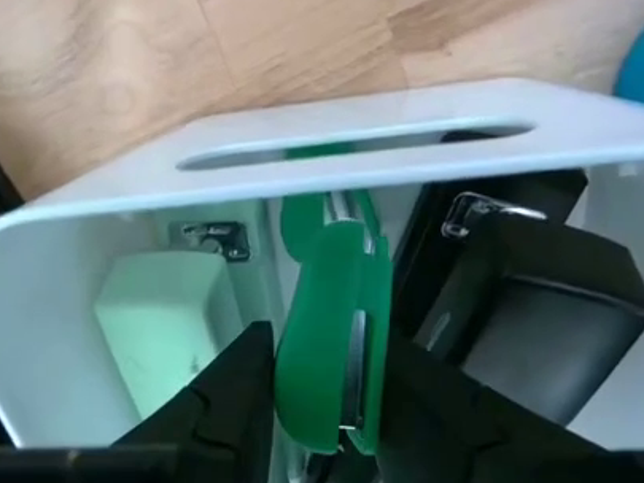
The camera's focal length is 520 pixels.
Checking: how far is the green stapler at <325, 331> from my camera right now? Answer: 9 centimeters.
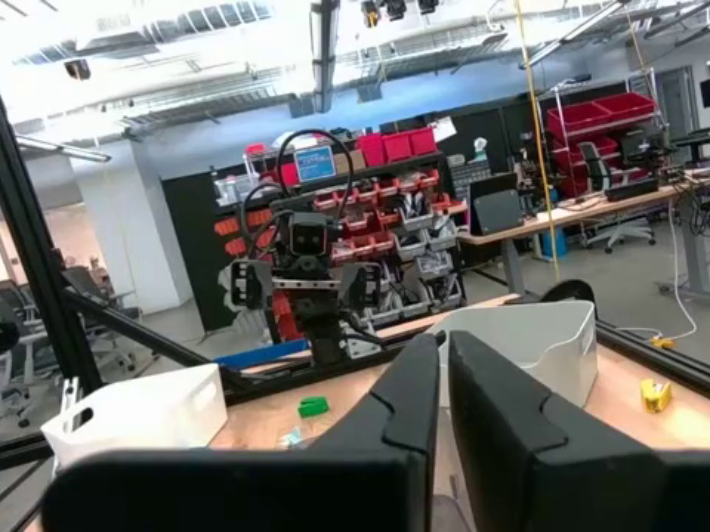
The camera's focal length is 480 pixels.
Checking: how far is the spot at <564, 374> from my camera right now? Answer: 47 centimeters.
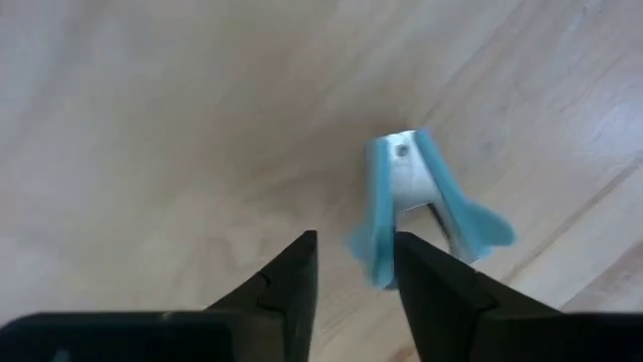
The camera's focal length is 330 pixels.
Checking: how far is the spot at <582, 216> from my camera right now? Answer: 15 centimeters.
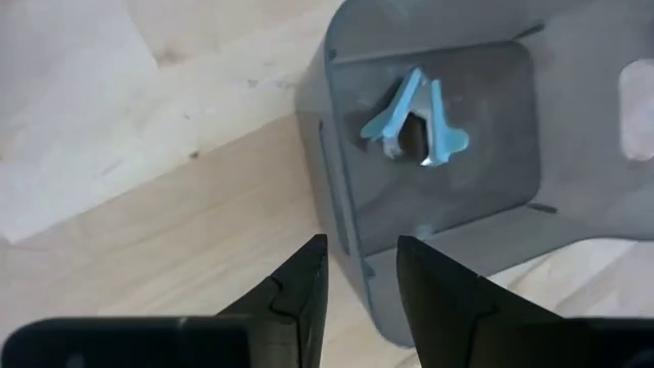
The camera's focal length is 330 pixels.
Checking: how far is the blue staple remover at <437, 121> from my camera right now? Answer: 19 centimeters.
